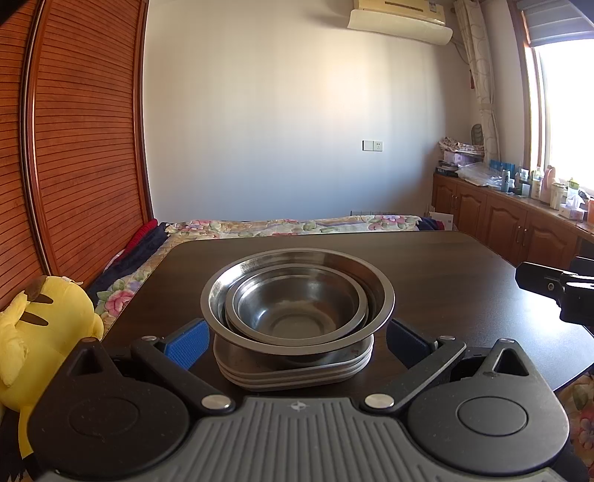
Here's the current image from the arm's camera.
1. In the actual world, the point at x=462, y=163 is how far from the point at x=133, y=251 (metres)?
The direct distance between the point at x=462, y=163 and the point at x=133, y=251 works out to 2.24 metres.
2. What's the depth to the point at x=226, y=32 (metres)?
The distance between the camera and the point at x=226, y=32 comes out to 1.60 metres.
3. Given the point at x=462, y=163 and the point at x=342, y=271, return the one closer to the camera.
Measured from the camera, the closer of the point at x=462, y=163 and the point at x=342, y=271 is the point at x=342, y=271.
4. Which is farther from the spot the photo was taken from, the point at x=283, y=30 or the point at x=451, y=266?
Seen from the camera, of the point at x=283, y=30 and the point at x=451, y=266 the further one is the point at x=283, y=30.
5. Calculate the distance from the point at x=283, y=30 to the point at x=226, y=32. Give it in metres.
The estimated distance from the point at x=226, y=32 to the point at x=283, y=30 is 0.45 metres.
6. From where the camera is, is the point at x=133, y=251 the more distant one compared to the point at x=292, y=200? Reply YES or NO.
NO
